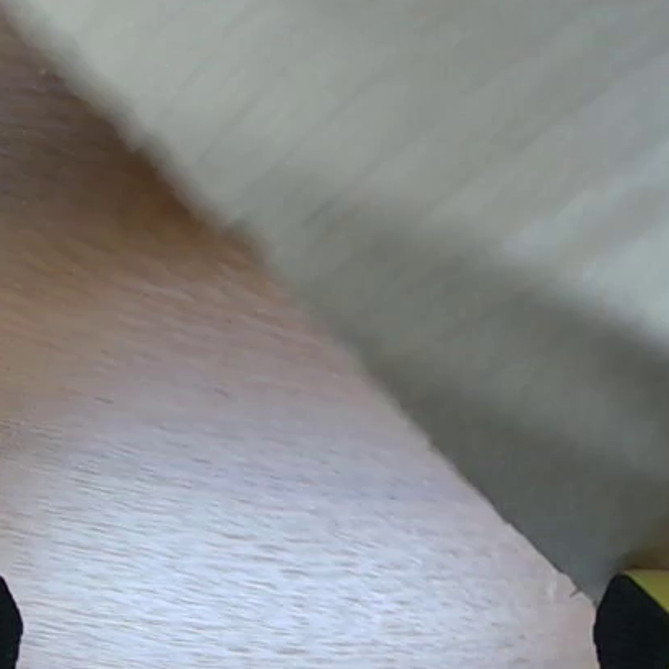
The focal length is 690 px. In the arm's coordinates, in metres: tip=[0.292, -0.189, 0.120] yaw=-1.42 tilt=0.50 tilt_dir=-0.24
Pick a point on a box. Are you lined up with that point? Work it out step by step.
Box: pixel (511, 166)
Where the gripper would land: (241, 429)
Error right in the image: about 0.013 m
Error up in the image: about 0.060 m
Image right, in the arm's axes = (cos(yaw), sin(yaw)) = (cos(-1.42), sin(-1.42)) = (0.150, -0.989)
Image up, in the arm's axes = (-sin(yaw), cos(yaw)) = (0.989, 0.150)
Move = error right * image right + error up * image up = 0.013 * (0.150, -0.989) + 0.060 * (0.989, 0.150) = (0.061, -0.004) m
Target = tip + move = (0.292, -0.189) + (0.061, -0.004) = (0.353, -0.193) m
Length of the move = sqrt(0.061^2 + (-0.004)^2) = 0.061 m
Lined up (within 0.02 m)? 0.061 >= 0.02, so no
